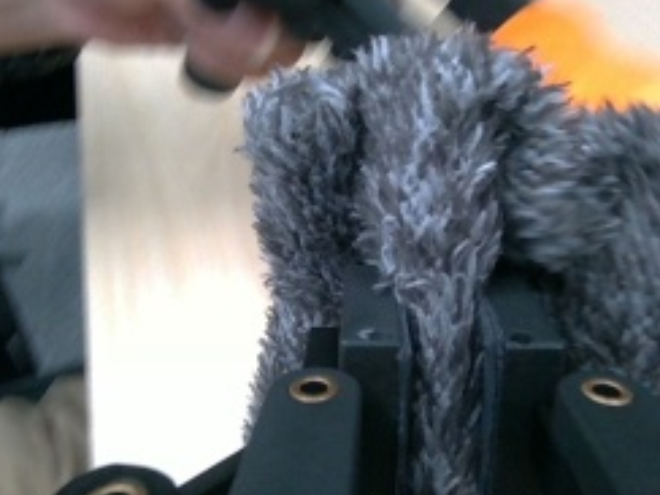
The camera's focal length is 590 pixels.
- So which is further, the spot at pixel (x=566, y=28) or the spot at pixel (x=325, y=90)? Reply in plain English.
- The spot at pixel (x=566, y=28), I'd say.
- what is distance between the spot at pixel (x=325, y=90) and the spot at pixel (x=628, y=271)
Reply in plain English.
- Estimated: 5.0 cm.
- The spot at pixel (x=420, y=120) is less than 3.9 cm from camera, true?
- no
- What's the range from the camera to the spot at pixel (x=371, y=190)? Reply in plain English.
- 7.8 cm.
